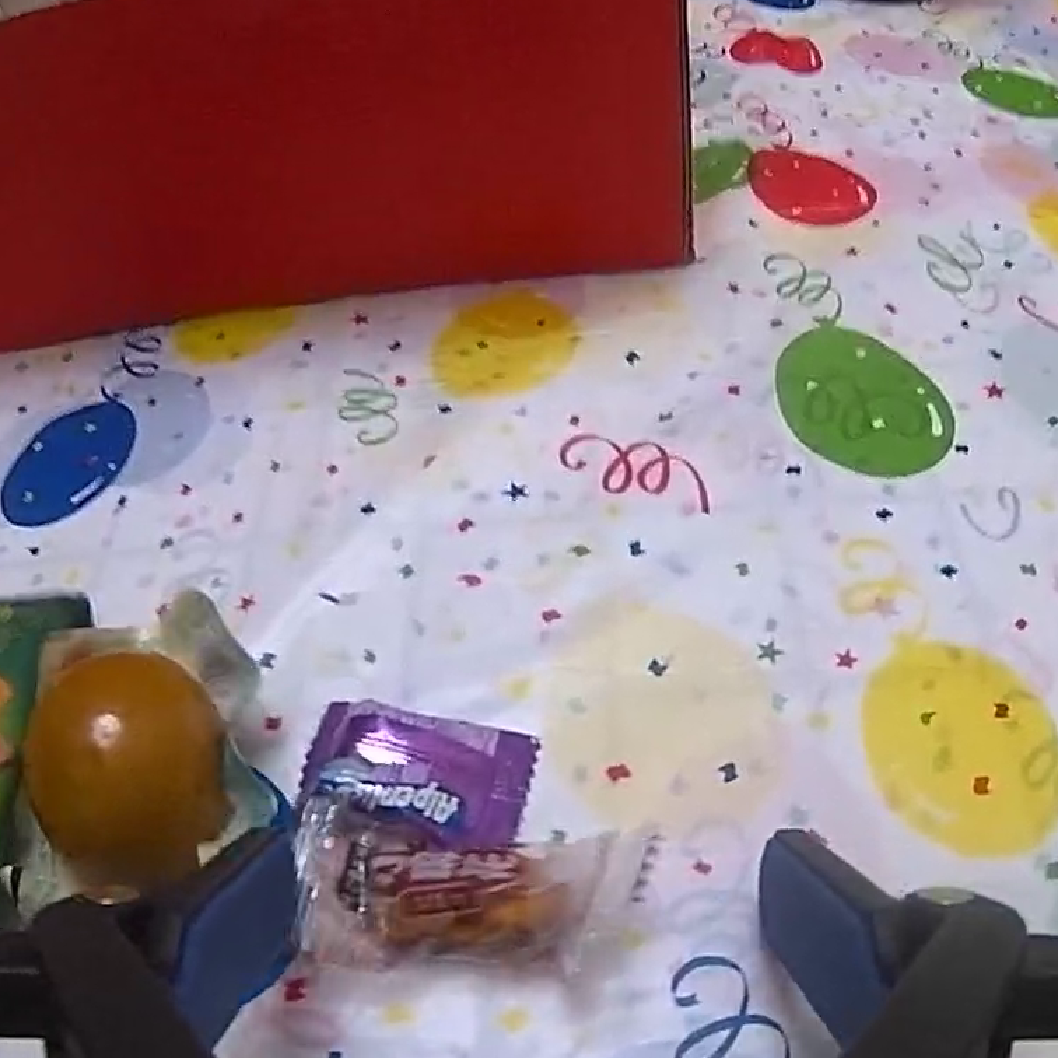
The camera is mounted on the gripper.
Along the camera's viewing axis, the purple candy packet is 18.0cm out.
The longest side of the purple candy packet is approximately 3.9cm.
